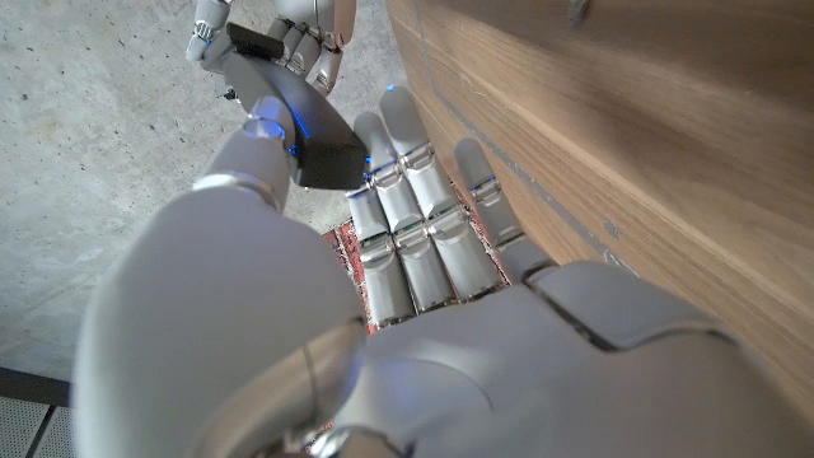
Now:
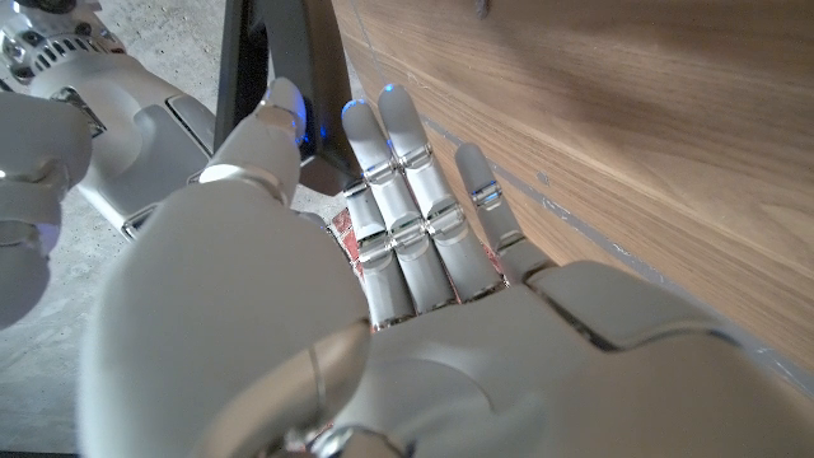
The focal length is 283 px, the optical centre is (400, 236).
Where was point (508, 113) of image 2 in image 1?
[579, 144]
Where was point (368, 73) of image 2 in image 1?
[416, 65]
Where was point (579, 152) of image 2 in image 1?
[672, 212]
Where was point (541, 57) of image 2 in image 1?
[645, 89]
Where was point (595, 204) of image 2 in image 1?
[678, 276]
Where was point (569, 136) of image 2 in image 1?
[661, 191]
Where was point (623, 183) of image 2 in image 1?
[731, 267]
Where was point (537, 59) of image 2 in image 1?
[639, 89]
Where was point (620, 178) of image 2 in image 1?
[727, 260]
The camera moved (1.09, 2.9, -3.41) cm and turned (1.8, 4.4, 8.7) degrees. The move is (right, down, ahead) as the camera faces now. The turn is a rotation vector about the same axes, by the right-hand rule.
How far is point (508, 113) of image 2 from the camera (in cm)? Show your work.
Match in image 1: (579, 144)
Lens distortion: small, but non-square pixels can throw off triangulation
Depth ~ 28.0 cm
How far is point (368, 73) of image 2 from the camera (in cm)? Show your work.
Match in image 1: (416, 65)
Lens distortion: small, but non-square pixels can throw off triangulation
Depth ~ 64.8 cm
